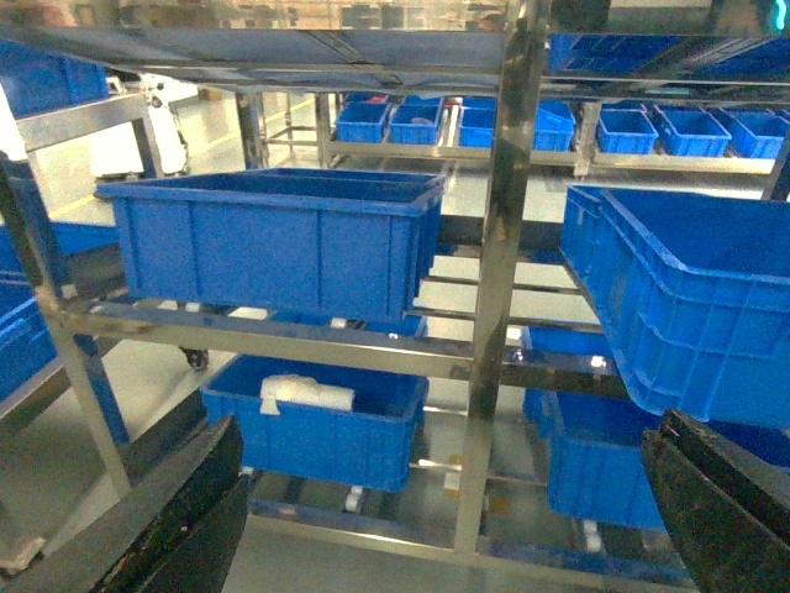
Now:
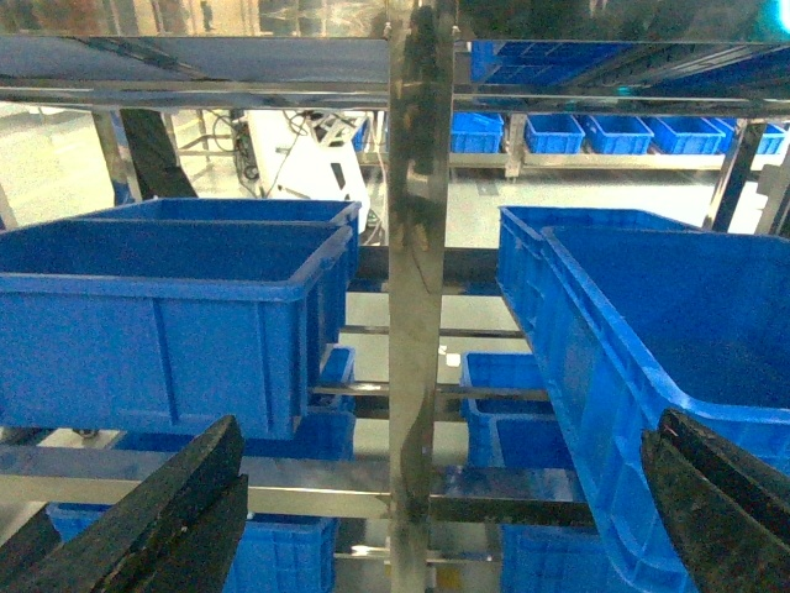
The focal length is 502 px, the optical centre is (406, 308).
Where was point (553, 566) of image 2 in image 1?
[592, 469]
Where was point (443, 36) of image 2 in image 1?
[539, 31]
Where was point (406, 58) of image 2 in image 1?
[515, 39]
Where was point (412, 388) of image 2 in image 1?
[498, 272]
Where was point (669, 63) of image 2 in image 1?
[701, 51]
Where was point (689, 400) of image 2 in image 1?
[685, 265]
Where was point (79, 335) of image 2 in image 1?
[262, 236]
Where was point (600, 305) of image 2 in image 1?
[638, 227]
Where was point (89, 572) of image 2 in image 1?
on the gripper
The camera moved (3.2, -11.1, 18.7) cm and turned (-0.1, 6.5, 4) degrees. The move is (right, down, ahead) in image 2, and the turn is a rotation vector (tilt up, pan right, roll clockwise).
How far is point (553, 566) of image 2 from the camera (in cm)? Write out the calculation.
In image 1: (592, 469)
Lens distortion: small
With the camera's turn undone = (592, 469) rotated by (0.1, -6.5, -4) degrees = (540, 451)
Shift in y = 451 - 566 = -115 px
Pixels from centre = 451 - 308 = 143 px
Depth = (focal length * move down - pixels from centre * move ahead) / shift = (502 * (-11.1) - 143 * 18.7) / (-115) = (-5572.2 - 2674.1) / (-115) = -8246.3 / (-115) = 71.7 cm
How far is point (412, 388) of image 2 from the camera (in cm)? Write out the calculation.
In image 1: (498, 272)
Lens distortion: small
With the camera's turn undone = (498, 272) rotated by (0.1, -6.5, -4) degrees = (437, 267)
Shift in y = 267 - 388 = -121 px
Pixels from centre = 267 - 308 = -41 px
Depth = (focal length * move down - pixels from centre * move ahead) / shift = (502 * (-11.1) - (-41) * 18.7) / (-121) = (-5572.2 - (-766.7)) / (-121) = -4805.5 / (-121) = 39.7 cm
